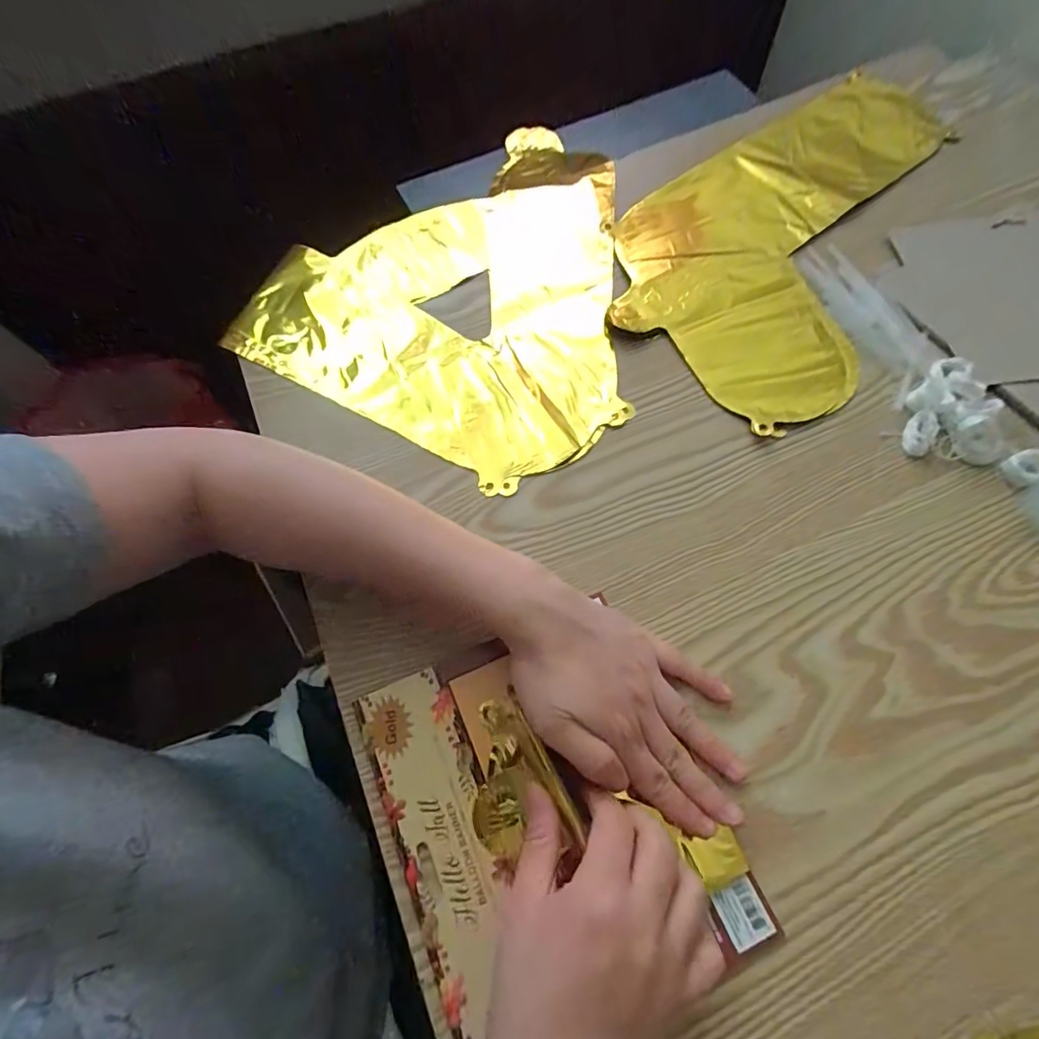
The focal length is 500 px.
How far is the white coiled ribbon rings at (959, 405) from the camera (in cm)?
35.5
